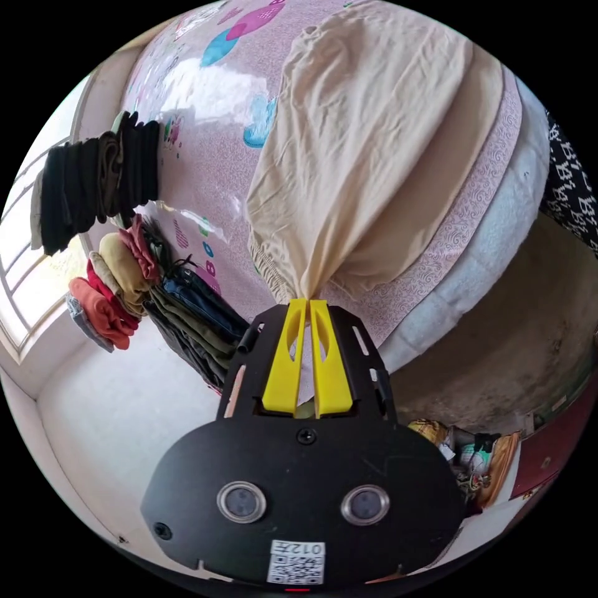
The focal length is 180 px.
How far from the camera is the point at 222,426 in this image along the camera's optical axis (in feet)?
0.159

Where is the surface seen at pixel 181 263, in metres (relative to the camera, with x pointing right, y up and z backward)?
(-0.465, 0.161, -0.575)

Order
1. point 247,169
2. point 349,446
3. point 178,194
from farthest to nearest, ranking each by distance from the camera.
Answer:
point 178,194 → point 247,169 → point 349,446

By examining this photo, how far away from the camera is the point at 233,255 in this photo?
37.7 centimetres

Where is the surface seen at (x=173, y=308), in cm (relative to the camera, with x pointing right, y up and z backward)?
(-40.0, -1.0, -46.1)

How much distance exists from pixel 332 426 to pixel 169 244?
80.3 cm

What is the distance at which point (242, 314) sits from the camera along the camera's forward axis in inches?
19.56

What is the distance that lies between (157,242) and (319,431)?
0.844 m

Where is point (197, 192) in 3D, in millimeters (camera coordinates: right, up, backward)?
(-264, 285, -341)

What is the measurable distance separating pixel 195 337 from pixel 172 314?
132mm

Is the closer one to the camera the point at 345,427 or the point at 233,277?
the point at 345,427

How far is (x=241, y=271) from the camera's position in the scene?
393 mm

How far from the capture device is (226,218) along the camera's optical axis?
1.095 ft

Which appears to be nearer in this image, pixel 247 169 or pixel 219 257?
pixel 247 169

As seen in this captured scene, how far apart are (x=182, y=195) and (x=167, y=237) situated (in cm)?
26.4

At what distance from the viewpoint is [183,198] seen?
14.98 inches

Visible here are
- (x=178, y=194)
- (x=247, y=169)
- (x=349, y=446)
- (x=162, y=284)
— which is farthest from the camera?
(x=162, y=284)

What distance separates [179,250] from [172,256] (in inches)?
4.65

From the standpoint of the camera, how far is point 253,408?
6.0 cm

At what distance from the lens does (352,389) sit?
2.66 inches

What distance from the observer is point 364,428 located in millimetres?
49

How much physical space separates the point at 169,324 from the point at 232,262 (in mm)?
338
